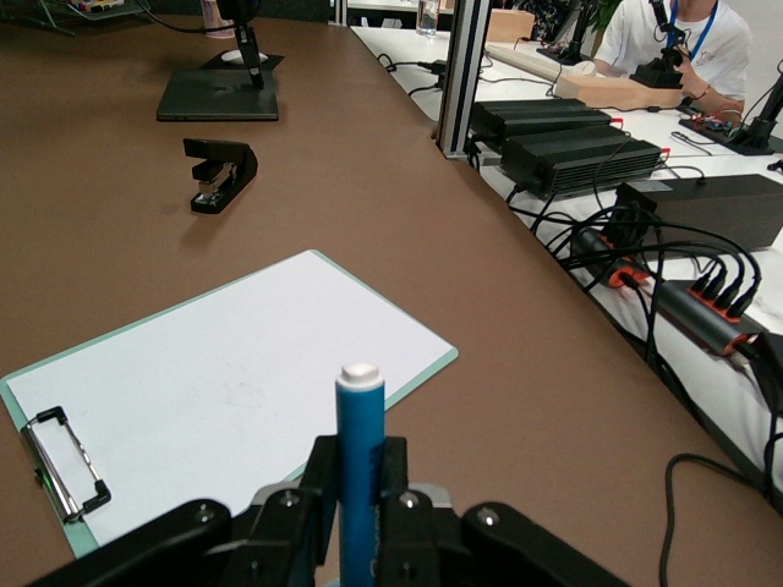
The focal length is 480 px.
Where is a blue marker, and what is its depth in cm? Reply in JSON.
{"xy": [361, 478], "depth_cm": 15.0}
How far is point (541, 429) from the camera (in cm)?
37.5
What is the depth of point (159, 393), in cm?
36.8
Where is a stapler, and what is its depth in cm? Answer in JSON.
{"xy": [218, 171], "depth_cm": 59.1}
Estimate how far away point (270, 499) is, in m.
0.118
